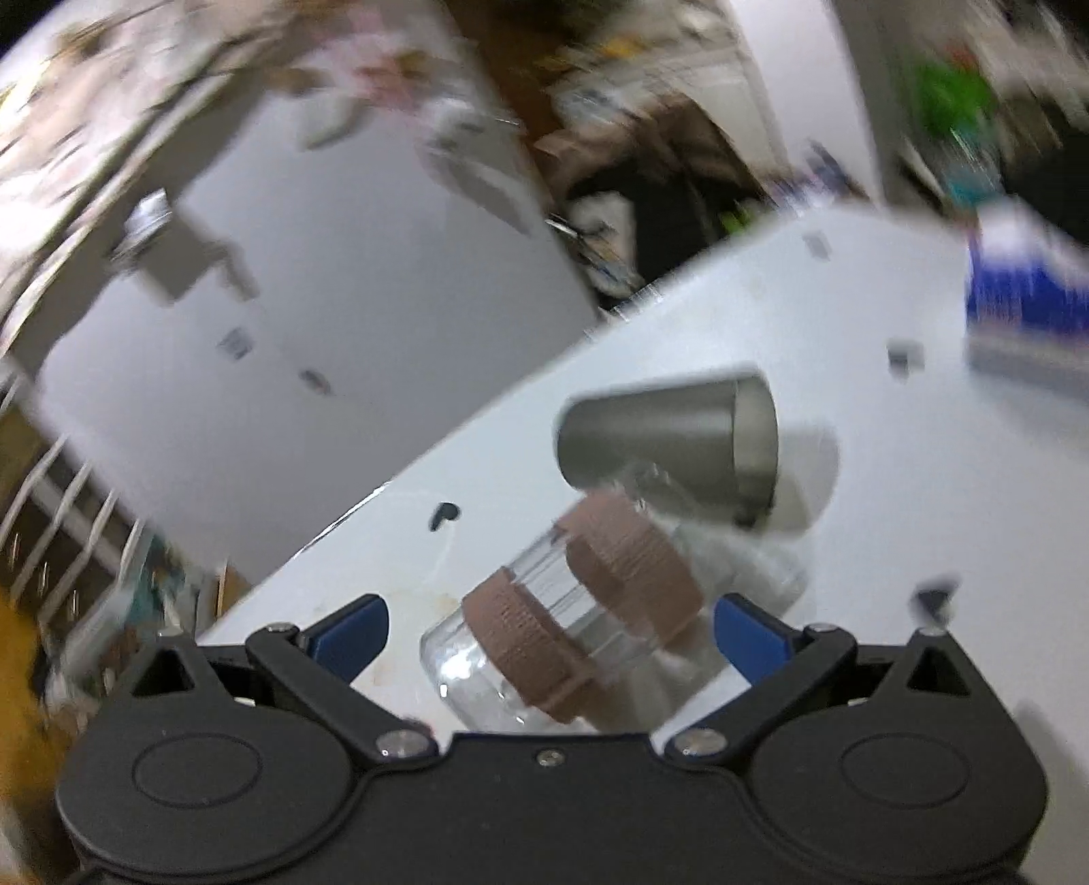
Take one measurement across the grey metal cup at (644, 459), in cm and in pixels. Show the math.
Real size: about 12.4 cm
Opposite edges: (561, 471), (778, 442)
Size in the image = sqrt((778 - 561)^2 + (471 - 442)^2) = 219 px
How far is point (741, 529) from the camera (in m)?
0.254
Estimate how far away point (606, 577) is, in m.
0.190
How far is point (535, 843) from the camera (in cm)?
4.1
